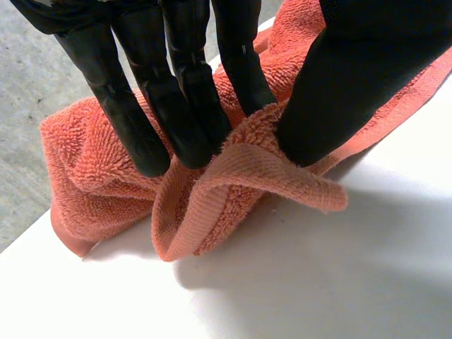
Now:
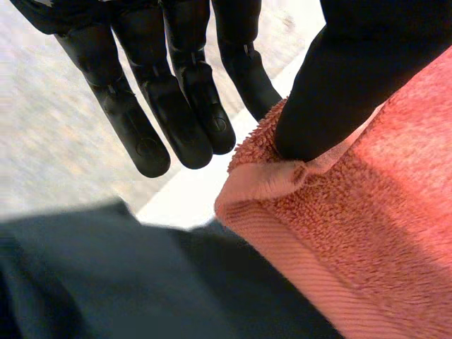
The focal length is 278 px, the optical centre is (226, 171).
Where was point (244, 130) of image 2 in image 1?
[35, 229]
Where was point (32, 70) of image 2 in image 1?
out of view
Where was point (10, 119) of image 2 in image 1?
out of view
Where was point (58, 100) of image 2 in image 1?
out of view
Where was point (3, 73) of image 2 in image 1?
out of view
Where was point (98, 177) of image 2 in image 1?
out of view
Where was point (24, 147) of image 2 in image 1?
out of view
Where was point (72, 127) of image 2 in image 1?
out of view
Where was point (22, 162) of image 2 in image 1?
out of view
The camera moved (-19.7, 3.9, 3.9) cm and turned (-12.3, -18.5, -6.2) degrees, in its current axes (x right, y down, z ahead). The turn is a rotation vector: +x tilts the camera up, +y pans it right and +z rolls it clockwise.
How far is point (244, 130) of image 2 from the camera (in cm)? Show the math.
Match in image 1: (35, 229)
Lens distortion: small
Without the rotation = (35, 229) rotated by (12.3, 18.5, 6.2) degrees = (147, 151)
Disparity in x = 147 - 244 = -97 px
Pixels from centre = 147 - 226 = -79 px
Depth = (focal length · move right - pixels from centre · move ahead) / disparity = (278 · (-19.7) - (-79) · 3.9) / (-97) = (-5476.6 - (-308.1)) / (-97) = -5168.5 / (-97) = 53.3 cm
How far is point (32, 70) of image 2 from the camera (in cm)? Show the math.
Match in image 1: out of view, so can't triangulate
Depth ≈ 44.3 cm
